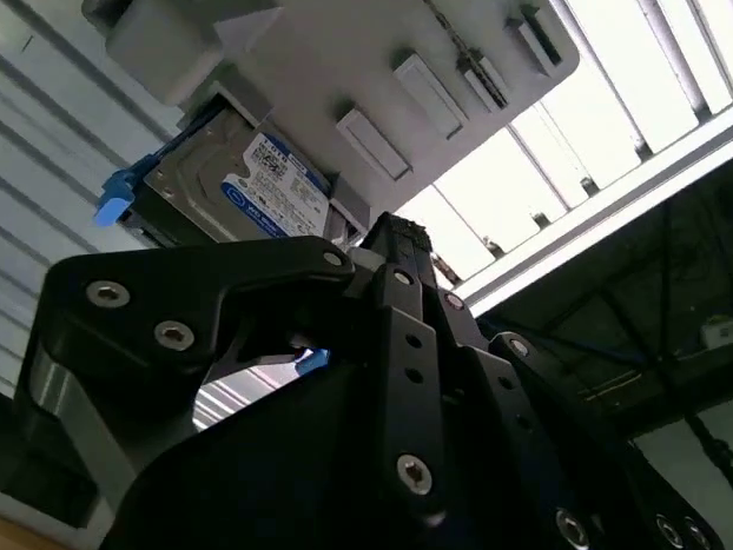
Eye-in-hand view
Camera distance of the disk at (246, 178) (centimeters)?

The disk at (246, 178) sits about 22.7cm away.

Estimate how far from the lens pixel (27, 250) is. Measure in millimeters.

It's roughly 367mm from the lens.

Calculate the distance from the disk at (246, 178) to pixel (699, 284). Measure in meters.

About 1.470m apart.

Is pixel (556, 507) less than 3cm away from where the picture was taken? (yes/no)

No.

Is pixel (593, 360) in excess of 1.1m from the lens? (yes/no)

Yes.

